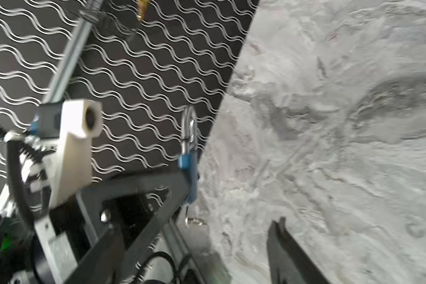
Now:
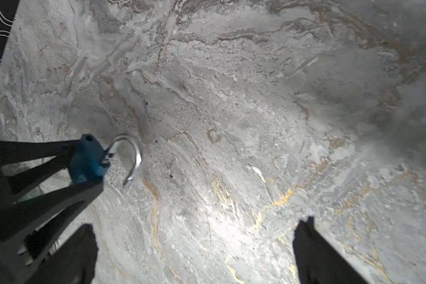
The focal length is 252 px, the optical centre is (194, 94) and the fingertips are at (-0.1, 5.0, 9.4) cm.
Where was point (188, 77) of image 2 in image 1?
[373, 173]
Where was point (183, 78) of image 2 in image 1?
[368, 175]
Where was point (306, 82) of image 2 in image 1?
out of view
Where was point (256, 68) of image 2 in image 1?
out of view
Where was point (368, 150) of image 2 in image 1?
out of view
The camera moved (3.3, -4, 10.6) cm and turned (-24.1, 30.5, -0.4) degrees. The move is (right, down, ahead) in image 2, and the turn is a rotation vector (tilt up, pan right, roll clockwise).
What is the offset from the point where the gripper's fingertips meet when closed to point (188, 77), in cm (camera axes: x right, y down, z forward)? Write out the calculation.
Match in image 1: (373, 173)
Lens distortion: small, but non-square pixels can throw off triangulation
Depth ~ 25.7 cm
Right of the camera = (x - centre x) * depth / focal length = (188 - 194) * 25.7 / 252 = -0.6 cm
Down from the camera = (y - centre y) * depth / focal length = (77 - 94) * 25.7 / 252 = -1.7 cm
Offset = (right, down, depth) - fingertips = (-0.6, -1.7, 25.7) - (-0.1, 5.0, 9.4) = (-0.5, -6.7, 16.3) cm
If I closed now, would that point be between the fingertips? no
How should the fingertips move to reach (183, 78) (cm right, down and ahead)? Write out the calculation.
Match in image 1: (368, 175)
Lens distortion: small, but non-square pixels can throw off triangulation
Depth ~ 26.0 cm
Right of the camera ~ -1.2 cm
Down from the camera ~ -1.5 cm
Offset = (right, down, depth) - fingertips = (-1.2, -1.5, 26.0) - (-0.1, 5.0, 9.4) = (-1.1, -6.5, 16.6) cm
If I closed now, would that point be between the fingertips? no
